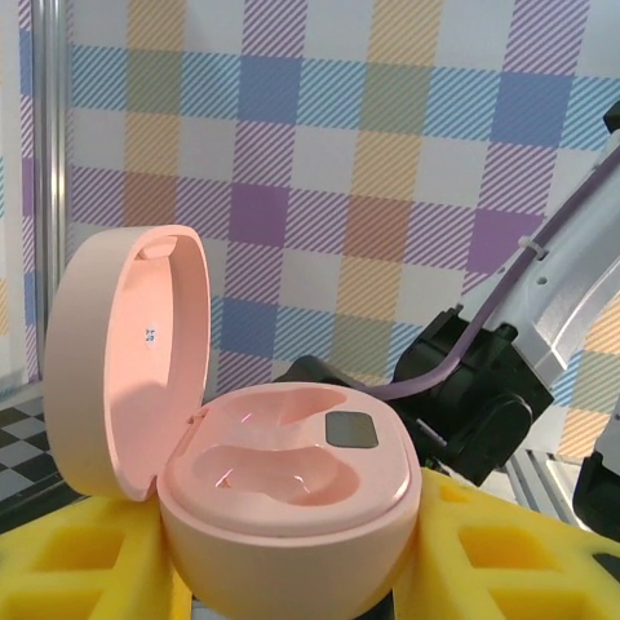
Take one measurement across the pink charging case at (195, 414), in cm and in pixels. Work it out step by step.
Physical size ≈ 5.8 cm
Edges: (58, 291), (388, 588)
Size in pixels = sqrt((388 - 58)^2 + (588 - 291)^2) = 444 px
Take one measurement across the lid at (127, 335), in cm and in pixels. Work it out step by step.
Physical size ≈ 3.6 cm
Edges: (119, 496), (133, 228)
Size in pixels = sqrt((133 - 119)^2 + (496 - 228)^2) = 268 px
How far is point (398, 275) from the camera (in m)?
0.737
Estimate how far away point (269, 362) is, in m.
0.806
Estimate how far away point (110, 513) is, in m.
0.070
